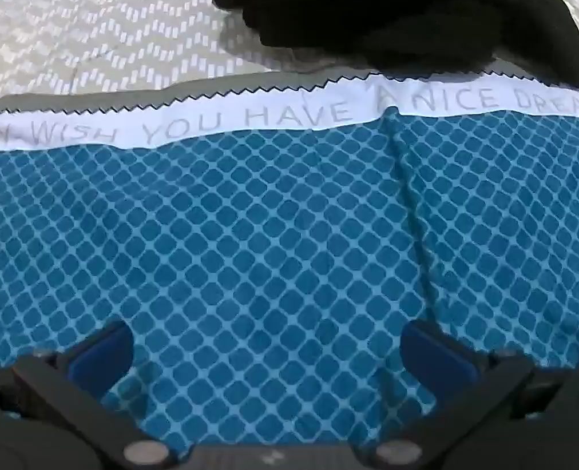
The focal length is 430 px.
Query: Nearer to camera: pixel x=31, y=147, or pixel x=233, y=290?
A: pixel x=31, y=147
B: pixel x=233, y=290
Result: B
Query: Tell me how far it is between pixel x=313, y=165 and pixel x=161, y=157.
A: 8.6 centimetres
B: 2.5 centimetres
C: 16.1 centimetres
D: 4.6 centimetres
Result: A
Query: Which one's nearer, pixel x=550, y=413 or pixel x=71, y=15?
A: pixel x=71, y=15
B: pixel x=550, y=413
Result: B
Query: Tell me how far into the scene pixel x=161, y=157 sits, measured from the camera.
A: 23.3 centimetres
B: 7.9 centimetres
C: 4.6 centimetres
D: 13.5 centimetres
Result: A
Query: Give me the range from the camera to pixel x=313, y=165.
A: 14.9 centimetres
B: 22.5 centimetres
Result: B
